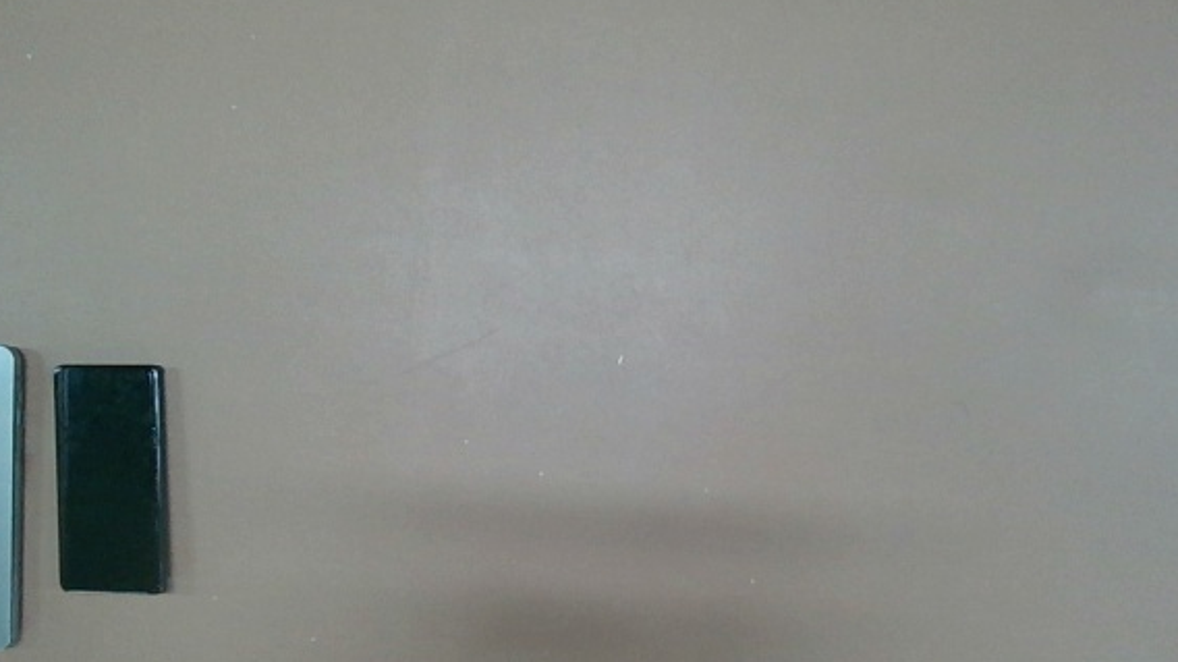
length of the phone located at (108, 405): 154 millimetres
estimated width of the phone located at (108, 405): 73 millimetres
